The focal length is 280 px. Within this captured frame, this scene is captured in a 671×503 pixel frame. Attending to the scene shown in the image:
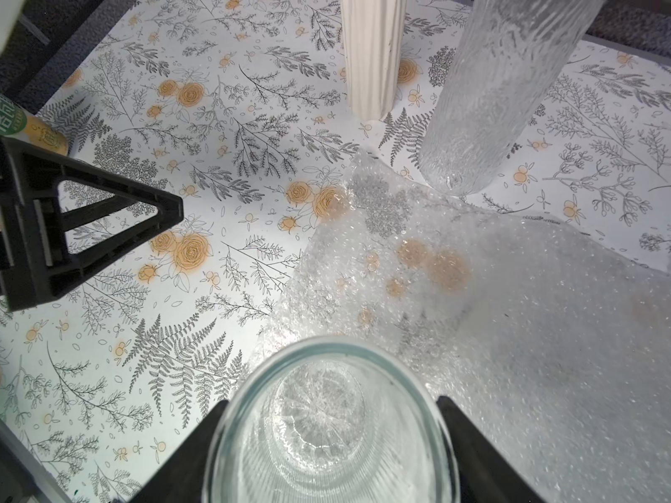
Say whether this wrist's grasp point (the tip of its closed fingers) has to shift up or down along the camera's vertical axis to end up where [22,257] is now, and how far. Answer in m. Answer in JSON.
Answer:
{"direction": "up", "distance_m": 0.049}

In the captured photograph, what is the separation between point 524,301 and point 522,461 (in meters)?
0.13

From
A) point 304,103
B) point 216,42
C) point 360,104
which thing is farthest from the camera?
point 216,42

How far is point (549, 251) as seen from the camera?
0.939ft

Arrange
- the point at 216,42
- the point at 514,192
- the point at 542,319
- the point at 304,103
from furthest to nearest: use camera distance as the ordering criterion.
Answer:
the point at 216,42 → the point at 304,103 → the point at 514,192 → the point at 542,319

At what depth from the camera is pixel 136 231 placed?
156 millimetres

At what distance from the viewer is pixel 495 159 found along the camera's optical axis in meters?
0.27

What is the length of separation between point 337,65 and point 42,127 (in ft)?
1.26

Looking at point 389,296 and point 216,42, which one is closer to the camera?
point 389,296

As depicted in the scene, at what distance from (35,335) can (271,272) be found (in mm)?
282

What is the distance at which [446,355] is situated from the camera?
0.884 ft

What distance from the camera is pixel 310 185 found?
33.7 cm

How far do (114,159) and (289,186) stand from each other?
252mm

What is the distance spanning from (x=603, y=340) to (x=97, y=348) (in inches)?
19.90

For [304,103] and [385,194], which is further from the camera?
[304,103]

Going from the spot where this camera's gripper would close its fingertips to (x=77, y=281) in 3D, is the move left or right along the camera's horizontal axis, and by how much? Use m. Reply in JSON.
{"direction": "left", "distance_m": 0.122}

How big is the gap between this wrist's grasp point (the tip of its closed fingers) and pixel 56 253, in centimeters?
13.8

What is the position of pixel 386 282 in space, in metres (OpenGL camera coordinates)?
(0.053, -0.030, -0.295)

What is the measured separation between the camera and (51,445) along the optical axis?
27.9cm

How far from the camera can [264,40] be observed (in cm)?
41.2

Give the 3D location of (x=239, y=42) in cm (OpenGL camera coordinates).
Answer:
(-14.3, 28.8, -41.6)

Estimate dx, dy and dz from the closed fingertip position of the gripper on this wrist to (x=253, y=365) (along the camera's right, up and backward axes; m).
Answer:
(-0.082, -0.057, -0.189)

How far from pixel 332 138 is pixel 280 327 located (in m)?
0.22

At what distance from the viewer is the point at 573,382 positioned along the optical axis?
0.25 meters

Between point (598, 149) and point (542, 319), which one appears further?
point (598, 149)

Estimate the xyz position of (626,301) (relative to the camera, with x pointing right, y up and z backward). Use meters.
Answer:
(0.267, -0.043, -0.263)

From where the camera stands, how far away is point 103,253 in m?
0.14
